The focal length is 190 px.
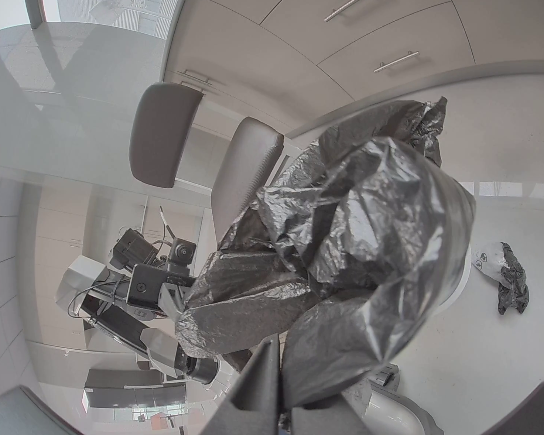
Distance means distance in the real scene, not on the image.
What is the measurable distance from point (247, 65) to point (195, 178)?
708 mm

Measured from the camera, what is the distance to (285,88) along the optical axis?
2.234 feet

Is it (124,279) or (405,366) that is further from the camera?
(405,366)

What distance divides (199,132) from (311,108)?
2.312 feet

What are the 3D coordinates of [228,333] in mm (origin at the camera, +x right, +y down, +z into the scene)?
(-34, 89, 131)

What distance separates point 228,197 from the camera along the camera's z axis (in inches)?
22.67

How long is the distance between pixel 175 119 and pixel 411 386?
1160 millimetres

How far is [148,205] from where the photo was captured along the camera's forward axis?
217.4 cm

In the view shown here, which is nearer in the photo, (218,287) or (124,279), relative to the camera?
(218,287)

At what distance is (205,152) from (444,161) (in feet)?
3.88

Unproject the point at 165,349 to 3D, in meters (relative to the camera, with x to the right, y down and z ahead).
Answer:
(-0.271, 0.323, 0.374)

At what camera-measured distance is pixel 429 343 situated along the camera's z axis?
0.37 meters

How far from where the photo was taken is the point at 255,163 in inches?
17.88

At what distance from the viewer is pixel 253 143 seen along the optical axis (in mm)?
498

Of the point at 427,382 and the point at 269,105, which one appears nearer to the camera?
the point at 427,382

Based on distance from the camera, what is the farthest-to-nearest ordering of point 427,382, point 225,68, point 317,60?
point 225,68 > point 317,60 > point 427,382

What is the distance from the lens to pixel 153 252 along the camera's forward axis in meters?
0.26

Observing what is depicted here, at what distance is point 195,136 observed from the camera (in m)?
1.10

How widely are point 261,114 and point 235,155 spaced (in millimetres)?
423

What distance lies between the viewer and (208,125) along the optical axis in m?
1.06

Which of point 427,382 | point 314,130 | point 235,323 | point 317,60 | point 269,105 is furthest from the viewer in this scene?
point 314,130

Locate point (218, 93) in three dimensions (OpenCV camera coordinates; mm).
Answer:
(-241, -554, 765)

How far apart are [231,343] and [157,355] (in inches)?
16.28
